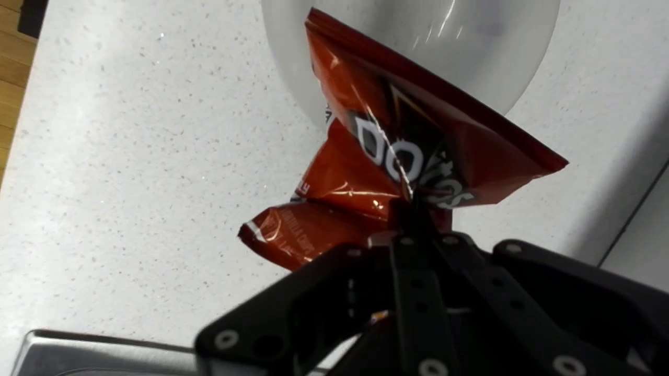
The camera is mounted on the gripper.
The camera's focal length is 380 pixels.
lens-to-spot at pixel (501, 286) distance - 9.7 centimeters
sensor-to-spot at pixel (27, 137) distance - 27.7 centimeters
viewer distance to the spot at pixel (539, 69) - 37.4 centimeters
